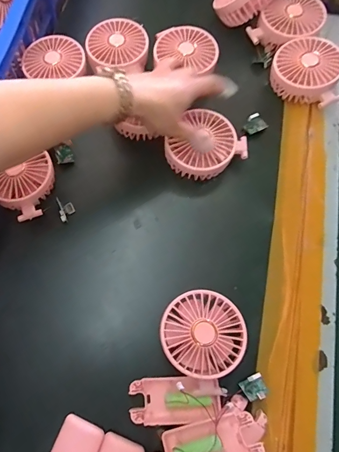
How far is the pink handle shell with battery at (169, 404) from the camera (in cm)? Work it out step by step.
Opposite edges: (129, 410), (220, 406)
True size ≈ 9.8 cm
Size in the image = √((220 - 129)² + (410 - 406)²) = 91 px
Focal length ≈ 350 px
Depth = focal length · true size / size in the image = 350 · 9.8 / 91 = 37.7 cm
